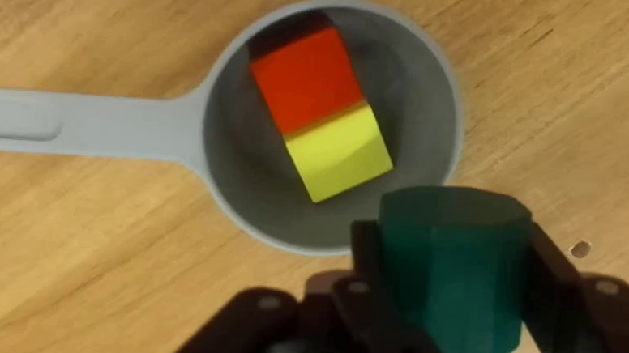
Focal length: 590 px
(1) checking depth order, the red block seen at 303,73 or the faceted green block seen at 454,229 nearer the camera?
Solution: faceted green block
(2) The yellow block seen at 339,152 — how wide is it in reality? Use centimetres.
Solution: 3.3
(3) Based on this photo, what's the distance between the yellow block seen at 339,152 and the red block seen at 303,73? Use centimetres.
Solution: 3.4
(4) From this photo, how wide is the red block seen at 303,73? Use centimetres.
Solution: 3.2
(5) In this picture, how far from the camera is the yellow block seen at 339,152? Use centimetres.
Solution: 21.9
